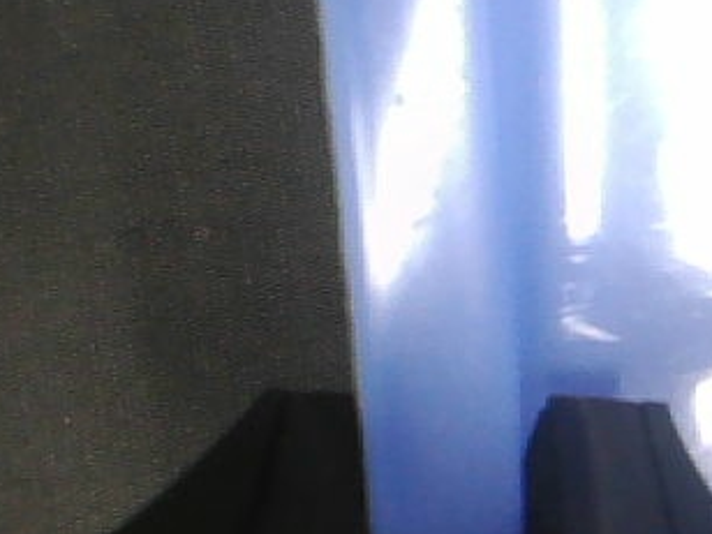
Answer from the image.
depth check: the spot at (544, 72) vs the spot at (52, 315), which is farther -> spot at (52, 315)
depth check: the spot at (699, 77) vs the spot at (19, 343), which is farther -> spot at (19, 343)
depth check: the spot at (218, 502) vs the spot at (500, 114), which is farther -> spot at (500, 114)
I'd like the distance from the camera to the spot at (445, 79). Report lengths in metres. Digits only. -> 0.097
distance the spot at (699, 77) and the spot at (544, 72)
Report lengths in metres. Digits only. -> 0.017
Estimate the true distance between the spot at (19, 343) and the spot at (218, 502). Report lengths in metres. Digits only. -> 0.208
